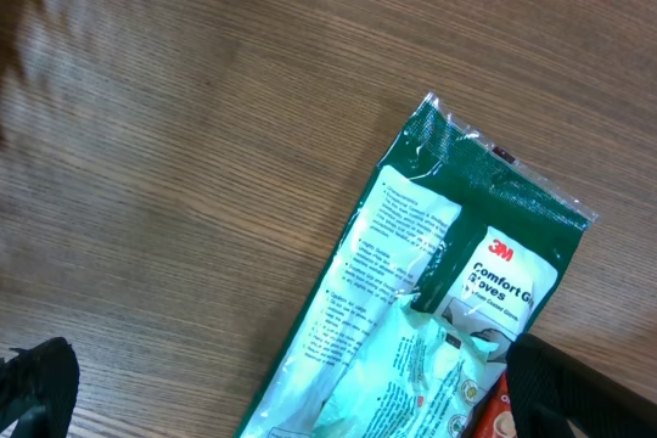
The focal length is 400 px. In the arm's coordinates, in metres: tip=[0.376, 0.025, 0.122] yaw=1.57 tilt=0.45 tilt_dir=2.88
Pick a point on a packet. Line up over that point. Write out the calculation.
Packet: at (453, 196)
Where the gripper would land: (271, 272)
Offset right in the picture ≈ 0.105 m
Offset up in the picture ≈ 0.045 m
Picture right, in the arm's axes = (cos(yaw), sin(yaw)) = (cos(1.57), sin(1.57)) = (0.001, 1.000)
Picture up, in the arm's axes = (-sin(yaw), cos(yaw)) = (-1.000, 0.001)
Move = offset right * picture right + offset up * picture up = 0.105 * (0.001, 1.000) + 0.045 * (-1.000, 0.001) = (-0.045, 0.105) m
New position = tip + move = (0.376, 0.025) + (-0.045, 0.105) = (0.331, 0.130) m
Length of the move = sqrt((-0.045)^2 + 0.105^2) = 0.114 m
Lined up before moving (within 0.02 m)? 0.114 >= 0.02, so no
